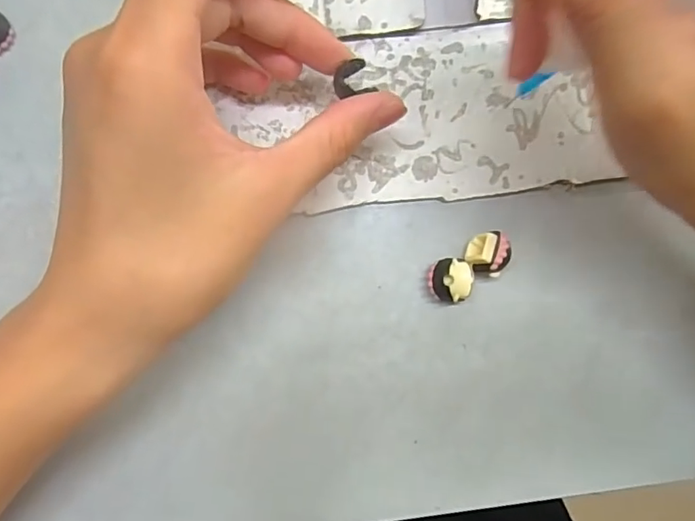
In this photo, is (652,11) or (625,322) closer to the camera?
(652,11)

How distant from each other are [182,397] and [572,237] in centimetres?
16.3

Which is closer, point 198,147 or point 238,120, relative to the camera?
point 198,147

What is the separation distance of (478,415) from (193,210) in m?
0.136

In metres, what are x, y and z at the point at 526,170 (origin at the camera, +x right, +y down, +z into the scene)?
(0.068, -0.034, 0.207)

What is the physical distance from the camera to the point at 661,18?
12.0cm

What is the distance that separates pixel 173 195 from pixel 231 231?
19 mm

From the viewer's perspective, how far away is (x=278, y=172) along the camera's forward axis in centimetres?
15.3

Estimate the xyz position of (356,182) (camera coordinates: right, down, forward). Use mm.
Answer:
(3, -30, 201)

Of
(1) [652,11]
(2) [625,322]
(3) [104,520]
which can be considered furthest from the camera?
(2) [625,322]

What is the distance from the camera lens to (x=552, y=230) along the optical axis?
0.693ft

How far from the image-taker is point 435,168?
204 millimetres

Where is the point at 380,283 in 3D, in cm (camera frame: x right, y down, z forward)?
(1.2, 0.9, 20.5)

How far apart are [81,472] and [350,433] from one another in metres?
0.102

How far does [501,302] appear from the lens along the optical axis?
8.25 inches

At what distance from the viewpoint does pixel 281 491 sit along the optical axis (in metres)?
0.200

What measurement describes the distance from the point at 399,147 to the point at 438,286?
5.5 centimetres

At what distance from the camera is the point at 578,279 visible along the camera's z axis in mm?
212

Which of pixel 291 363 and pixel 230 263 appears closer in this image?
pixel 230 263

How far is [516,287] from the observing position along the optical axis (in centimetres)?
21.0

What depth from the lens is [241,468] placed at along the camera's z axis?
0.651 feet

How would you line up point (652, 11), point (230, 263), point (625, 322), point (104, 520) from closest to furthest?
1. point (652, 11)
2. point (230, 263)
3. point (104, 520)
4. point (625, 322)

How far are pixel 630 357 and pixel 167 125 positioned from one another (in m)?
0.191
